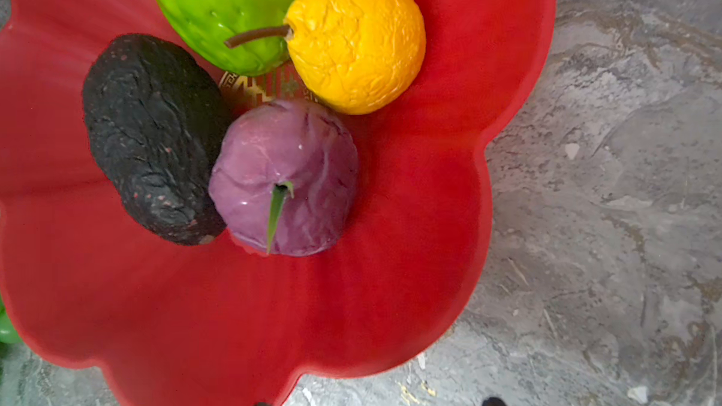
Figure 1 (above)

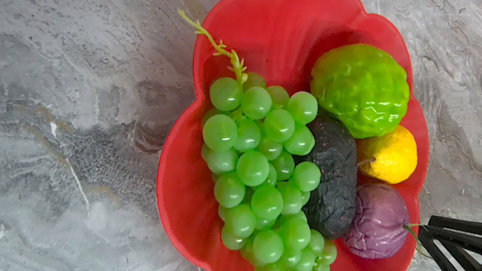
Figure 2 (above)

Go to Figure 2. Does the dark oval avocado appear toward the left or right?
Right
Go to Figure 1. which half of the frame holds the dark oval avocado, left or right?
Left
